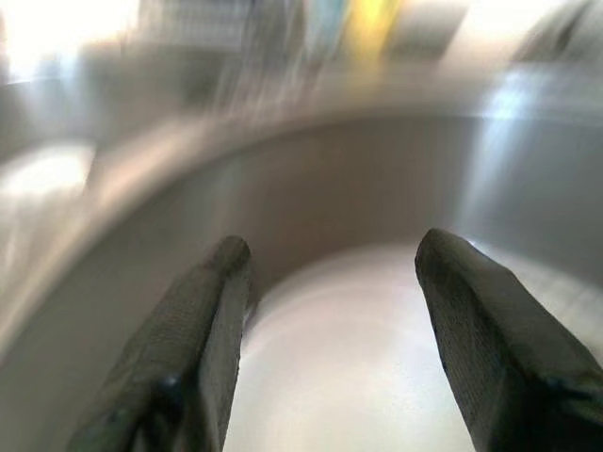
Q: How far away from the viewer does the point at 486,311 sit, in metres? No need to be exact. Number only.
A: 0.06
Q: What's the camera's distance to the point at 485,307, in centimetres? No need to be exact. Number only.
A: 7
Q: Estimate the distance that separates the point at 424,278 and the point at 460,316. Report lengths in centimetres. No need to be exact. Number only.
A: 2
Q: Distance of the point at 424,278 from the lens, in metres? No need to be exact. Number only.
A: 0.09
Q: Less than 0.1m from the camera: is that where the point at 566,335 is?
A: Yes.
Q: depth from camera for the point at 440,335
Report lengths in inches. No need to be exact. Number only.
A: 3
